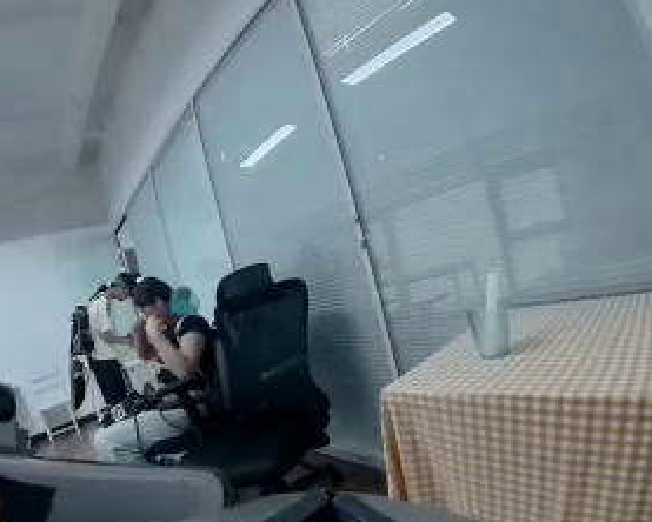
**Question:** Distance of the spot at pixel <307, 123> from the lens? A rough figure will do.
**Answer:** roughly 1.6 metres

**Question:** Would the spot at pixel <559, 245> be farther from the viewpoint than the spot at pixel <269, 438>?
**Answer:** no

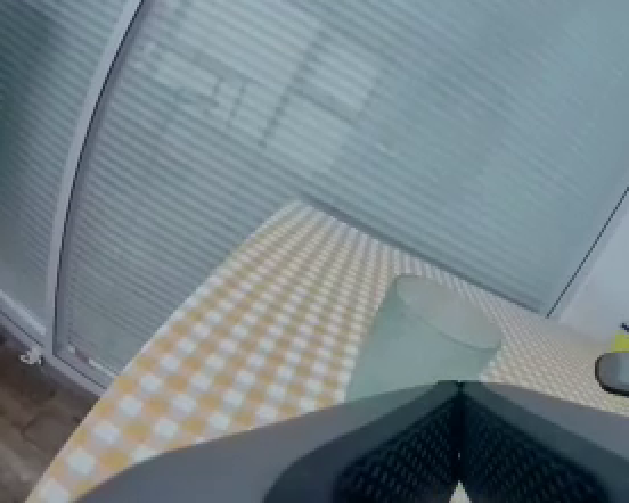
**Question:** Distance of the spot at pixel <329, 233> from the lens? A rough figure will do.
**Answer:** roughly 0.5 metres

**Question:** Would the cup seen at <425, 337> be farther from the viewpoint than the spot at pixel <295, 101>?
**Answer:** no

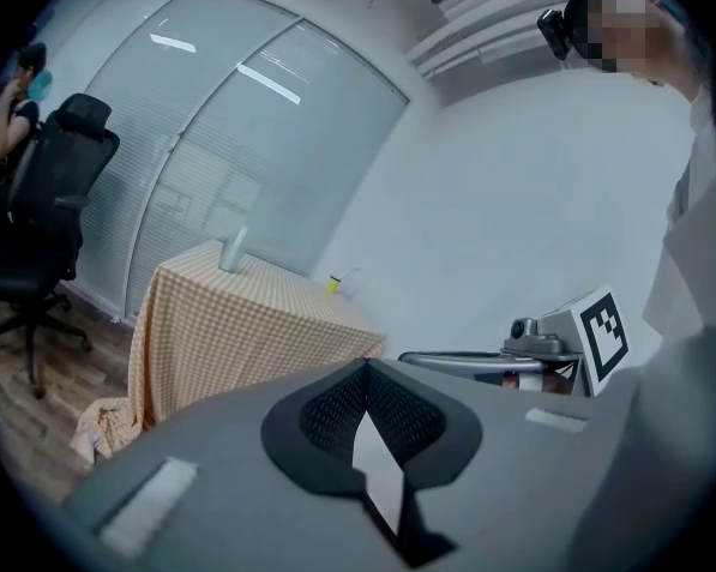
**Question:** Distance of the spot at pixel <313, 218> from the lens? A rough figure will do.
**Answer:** roughly 1.0 metres

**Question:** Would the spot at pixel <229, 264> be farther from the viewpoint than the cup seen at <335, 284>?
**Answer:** no

